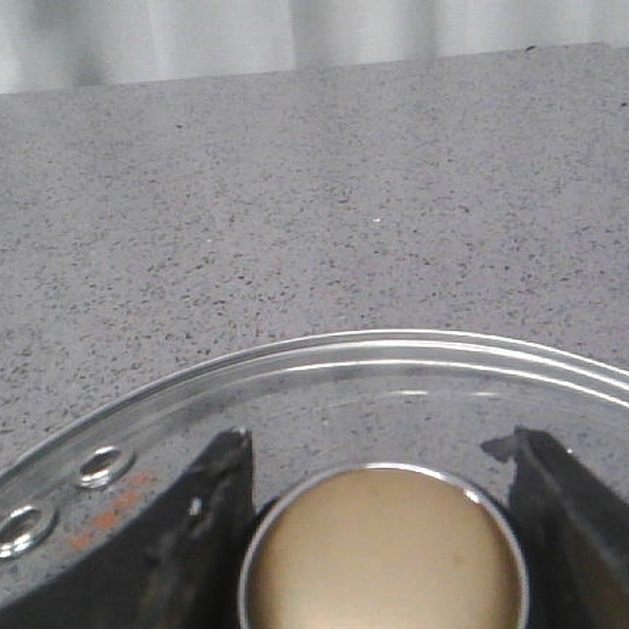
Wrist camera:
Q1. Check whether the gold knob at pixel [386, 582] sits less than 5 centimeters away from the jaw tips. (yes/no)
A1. yes

